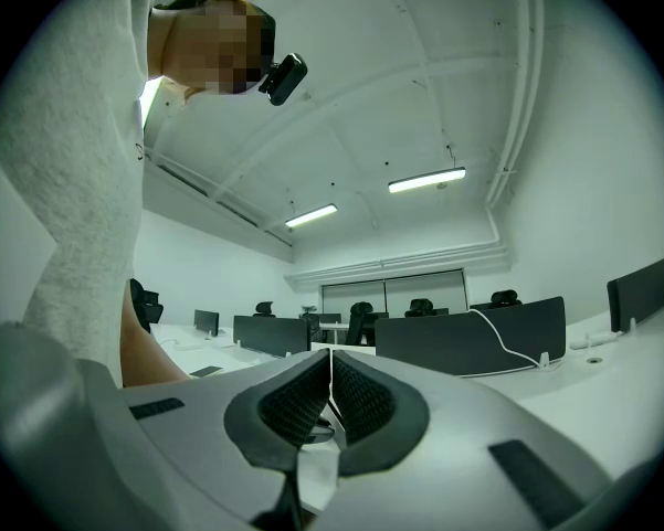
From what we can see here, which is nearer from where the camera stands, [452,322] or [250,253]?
[452,322]

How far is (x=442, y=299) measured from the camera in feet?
10.151

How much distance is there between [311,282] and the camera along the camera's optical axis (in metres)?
4.419

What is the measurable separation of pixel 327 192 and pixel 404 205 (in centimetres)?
168.0

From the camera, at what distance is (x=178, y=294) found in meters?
2.221

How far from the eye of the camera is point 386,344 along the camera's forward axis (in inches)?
25.21

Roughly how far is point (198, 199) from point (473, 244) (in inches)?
211.82

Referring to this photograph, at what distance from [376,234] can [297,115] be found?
2796mm

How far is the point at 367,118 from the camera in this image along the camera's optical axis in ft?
5.874

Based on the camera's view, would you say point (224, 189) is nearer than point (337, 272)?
Yes

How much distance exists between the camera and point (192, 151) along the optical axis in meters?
2.011

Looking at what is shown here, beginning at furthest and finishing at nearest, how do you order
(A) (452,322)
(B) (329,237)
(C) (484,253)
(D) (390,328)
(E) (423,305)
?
1. (B) (329,237)
2. (C) (484,253)
3. (E) (423,305)
4. (D) (390,328)
5. (A) (452,322)

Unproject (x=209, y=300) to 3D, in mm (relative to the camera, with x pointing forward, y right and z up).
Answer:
(2690, -2301, -669)

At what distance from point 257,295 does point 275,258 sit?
113.5 centimetres

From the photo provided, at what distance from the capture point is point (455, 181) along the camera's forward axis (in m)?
2.516

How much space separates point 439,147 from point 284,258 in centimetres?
435.8

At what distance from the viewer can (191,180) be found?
2.605 m

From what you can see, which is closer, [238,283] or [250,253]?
[238,283]

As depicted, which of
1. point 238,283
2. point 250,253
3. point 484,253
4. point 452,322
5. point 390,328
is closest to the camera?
point 452,322

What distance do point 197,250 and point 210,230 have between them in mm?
521

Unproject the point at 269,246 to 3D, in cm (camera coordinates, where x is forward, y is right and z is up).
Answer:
(425.5, -167.0, 49.8)

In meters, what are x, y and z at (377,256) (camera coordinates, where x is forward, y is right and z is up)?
(3.628, 1.004, 0.195)

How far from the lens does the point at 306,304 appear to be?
448.9cm
